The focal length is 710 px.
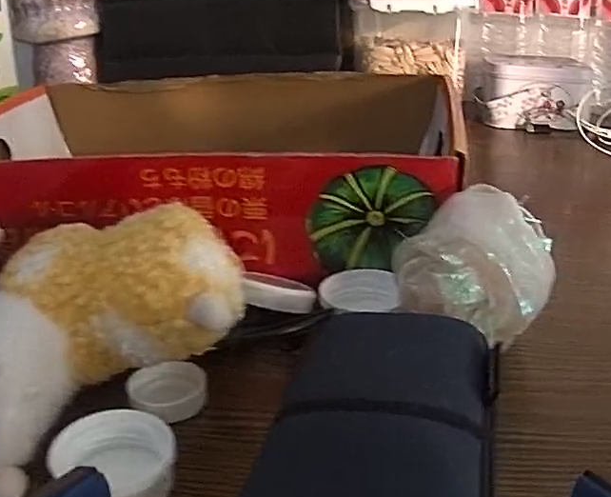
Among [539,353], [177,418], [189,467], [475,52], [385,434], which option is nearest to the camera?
[385,434]

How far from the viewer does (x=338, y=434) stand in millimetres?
199

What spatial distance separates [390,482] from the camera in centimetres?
18.0

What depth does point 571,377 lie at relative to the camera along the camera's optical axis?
270mm

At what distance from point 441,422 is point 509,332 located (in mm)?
76

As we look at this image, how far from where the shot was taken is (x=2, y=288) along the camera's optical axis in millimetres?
248

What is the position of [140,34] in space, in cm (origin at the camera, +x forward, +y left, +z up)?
(71.3, 17.5, 22.7)

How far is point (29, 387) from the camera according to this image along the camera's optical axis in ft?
0.715

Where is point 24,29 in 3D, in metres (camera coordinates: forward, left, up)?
(0.715, 0.311, 0.245)

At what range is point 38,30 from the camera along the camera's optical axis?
0.713m

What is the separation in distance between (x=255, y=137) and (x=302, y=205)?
239 millimetres

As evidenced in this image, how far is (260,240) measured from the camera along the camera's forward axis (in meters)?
0.331

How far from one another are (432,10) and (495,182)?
0.706ft

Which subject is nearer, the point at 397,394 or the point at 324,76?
the point at 397,394

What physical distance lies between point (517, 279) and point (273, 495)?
130 millimetres

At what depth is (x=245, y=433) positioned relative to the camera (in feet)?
0.806

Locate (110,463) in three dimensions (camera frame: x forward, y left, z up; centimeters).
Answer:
(21.3, 6.3, -6.7)

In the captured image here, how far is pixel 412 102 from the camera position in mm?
515

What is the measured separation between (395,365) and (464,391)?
0.083 feet

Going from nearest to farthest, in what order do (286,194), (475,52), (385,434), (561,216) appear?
(385,434) < (286,194) < (561,216) < (475,52)

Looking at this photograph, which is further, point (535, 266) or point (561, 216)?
point (561, 216)

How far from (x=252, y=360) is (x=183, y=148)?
30.7cm
